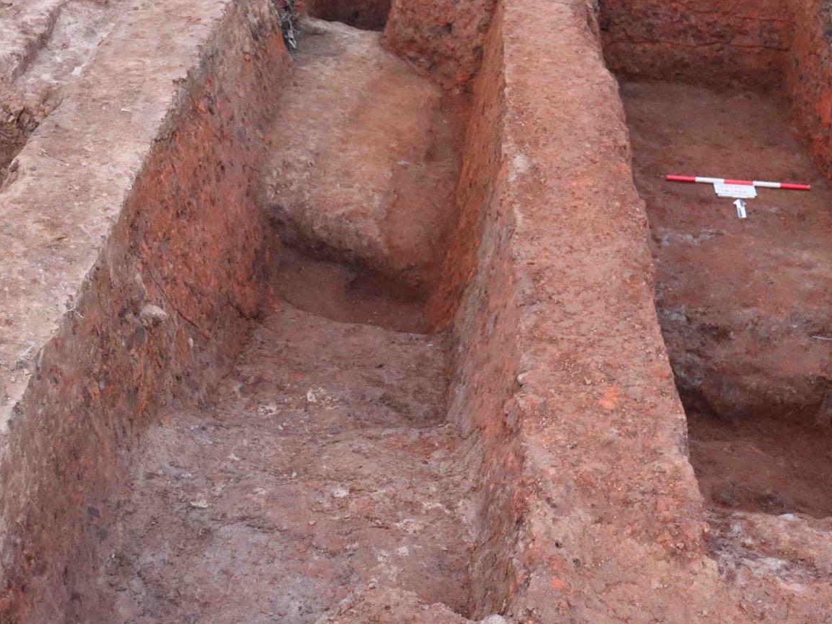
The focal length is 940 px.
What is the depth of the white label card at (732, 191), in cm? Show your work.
Opposite edges: (714, 189), (756, 192)
Real size ≈ 19.8 cm
Size in pixels = √((756 - 714)² + (192 - 189)²) = 42 px
Depth = focal length · real size / size in pixels = 940 · 19.8 / 42 = 443.1 cm
